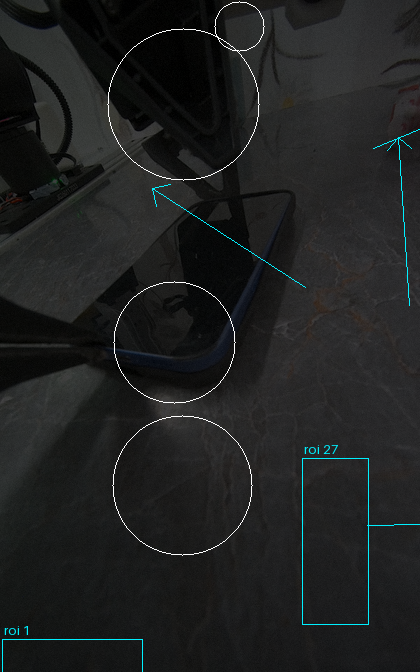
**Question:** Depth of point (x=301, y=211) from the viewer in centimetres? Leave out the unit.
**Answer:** 16.1

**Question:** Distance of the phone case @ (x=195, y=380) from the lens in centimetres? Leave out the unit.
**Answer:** 9.0

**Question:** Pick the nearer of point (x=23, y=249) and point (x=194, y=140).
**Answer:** point (x=194, y=140)

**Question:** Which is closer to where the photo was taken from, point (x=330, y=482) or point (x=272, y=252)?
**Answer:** point (x=330, y=482)

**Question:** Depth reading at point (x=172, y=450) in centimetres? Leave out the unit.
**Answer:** 7.8

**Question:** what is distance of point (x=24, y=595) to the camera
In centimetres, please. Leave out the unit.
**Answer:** 6.2

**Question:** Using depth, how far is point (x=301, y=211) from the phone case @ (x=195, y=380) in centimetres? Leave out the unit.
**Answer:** 14.0

